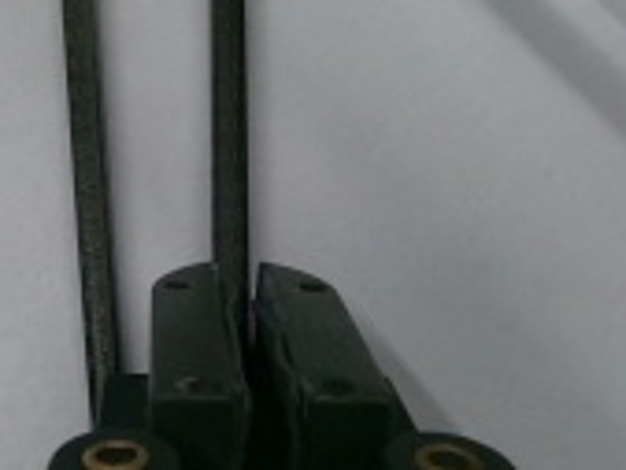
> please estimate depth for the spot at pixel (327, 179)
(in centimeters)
12.1 cm
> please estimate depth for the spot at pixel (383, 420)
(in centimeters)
7.3 cm
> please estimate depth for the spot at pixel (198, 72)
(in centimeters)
12.5 cm
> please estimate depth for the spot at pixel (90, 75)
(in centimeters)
12.1 cm
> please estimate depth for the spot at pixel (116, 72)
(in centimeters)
12.3 cm
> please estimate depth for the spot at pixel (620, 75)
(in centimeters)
13.8 cm
